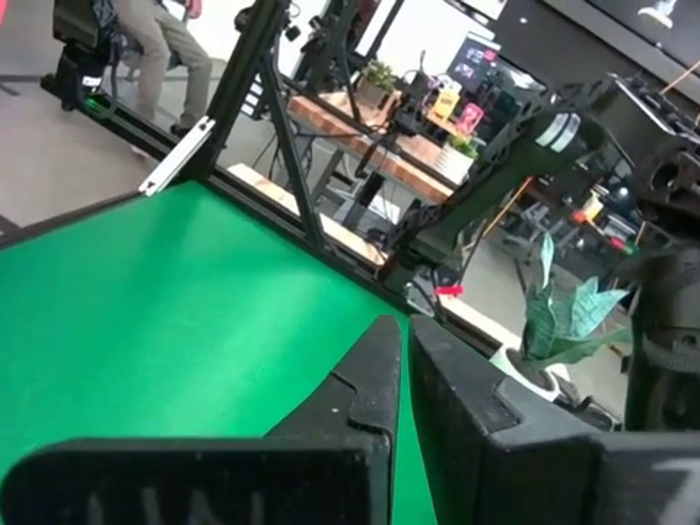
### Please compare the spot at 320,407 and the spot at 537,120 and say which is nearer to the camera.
The spot at 320,407.

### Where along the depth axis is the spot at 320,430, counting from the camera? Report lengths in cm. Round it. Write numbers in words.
Six centimetres.

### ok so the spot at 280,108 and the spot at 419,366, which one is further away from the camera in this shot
The spot at 280,108.

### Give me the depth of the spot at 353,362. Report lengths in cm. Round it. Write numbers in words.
Eight centimetres.

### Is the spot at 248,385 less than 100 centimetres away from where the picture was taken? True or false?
True.

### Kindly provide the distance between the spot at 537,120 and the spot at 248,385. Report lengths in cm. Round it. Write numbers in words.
Forty-one centimetres.

